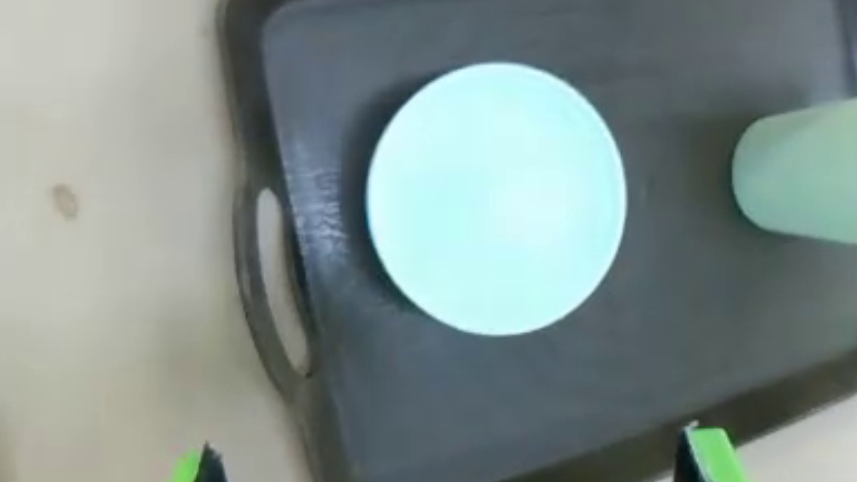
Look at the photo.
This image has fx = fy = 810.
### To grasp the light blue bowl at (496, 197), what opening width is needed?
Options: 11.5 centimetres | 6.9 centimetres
11.5 centimetres

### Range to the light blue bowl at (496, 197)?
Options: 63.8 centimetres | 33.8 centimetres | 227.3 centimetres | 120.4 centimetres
33.8 centimetres

